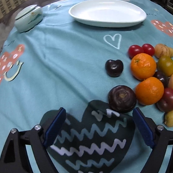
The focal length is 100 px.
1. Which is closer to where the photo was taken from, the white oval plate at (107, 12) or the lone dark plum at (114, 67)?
The lone dark plum
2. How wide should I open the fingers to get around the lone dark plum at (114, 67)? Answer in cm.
3.0 centimeters
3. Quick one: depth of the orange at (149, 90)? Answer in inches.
4.4 inches
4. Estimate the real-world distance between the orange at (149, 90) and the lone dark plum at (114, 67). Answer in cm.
6.7 centimeters
